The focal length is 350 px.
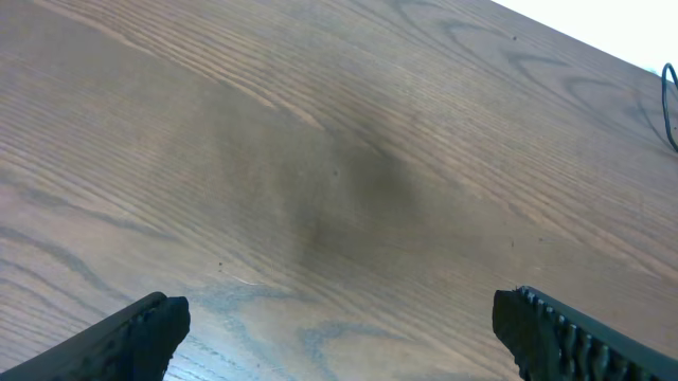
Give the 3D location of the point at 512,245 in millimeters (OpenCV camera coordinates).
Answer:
(197, 63, 397)

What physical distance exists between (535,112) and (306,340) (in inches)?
16.60

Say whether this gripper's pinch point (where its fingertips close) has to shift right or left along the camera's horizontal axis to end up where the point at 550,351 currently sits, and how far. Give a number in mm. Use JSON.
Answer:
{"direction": "right", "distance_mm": 47}

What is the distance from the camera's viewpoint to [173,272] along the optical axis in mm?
326

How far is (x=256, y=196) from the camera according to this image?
0.37 m

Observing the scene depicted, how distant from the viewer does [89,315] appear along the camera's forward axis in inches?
11.87

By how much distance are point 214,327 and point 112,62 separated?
32.1 centimetres

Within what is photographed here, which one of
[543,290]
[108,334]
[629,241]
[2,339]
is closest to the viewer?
[108,334]

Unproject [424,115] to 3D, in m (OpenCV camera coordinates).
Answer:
(0.106, -0.097, 0.442)

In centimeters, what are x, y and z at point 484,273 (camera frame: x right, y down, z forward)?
(15.8, 9.1, 37.9)

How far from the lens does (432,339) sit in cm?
34.4

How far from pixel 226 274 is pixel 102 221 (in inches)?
5.16

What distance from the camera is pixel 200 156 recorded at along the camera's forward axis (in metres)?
0.37

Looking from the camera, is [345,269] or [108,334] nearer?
[108,334]

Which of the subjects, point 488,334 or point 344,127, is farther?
point 344,127

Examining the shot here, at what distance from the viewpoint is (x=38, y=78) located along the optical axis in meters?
0.37

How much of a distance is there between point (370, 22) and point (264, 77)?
179mm

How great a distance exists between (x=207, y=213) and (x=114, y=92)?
0.18 meters

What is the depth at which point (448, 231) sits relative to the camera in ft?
1.28

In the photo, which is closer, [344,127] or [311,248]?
[311,248]

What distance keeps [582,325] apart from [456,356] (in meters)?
0.31

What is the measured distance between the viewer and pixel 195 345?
307 millimetres

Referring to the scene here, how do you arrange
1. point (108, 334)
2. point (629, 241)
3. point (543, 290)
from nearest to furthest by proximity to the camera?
point (108, 334) → point (543, 290) → point (629, 241)

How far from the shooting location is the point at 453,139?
437mm

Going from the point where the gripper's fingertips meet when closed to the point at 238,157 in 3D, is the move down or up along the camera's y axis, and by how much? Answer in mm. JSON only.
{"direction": "up", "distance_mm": 71}

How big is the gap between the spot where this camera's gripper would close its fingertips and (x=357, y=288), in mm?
263

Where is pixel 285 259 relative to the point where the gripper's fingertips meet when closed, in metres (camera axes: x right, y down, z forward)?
(-0.056, 0.036, 0.252)
